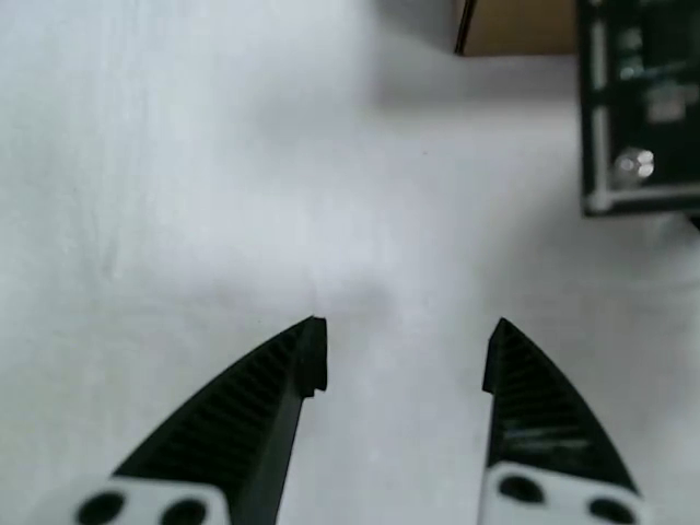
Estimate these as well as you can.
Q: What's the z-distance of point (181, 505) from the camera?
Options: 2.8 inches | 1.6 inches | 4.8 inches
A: 2.8 inches
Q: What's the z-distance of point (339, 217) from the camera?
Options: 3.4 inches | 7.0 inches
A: 7.0 inches
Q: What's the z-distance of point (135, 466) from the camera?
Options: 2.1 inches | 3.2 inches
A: 3.2 inches
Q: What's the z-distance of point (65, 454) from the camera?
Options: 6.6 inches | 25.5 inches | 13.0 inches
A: 6.6 inches
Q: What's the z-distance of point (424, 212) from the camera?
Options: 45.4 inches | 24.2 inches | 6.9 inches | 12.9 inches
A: 6.9 inches
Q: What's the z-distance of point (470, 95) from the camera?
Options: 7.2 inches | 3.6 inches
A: 7.2 inches
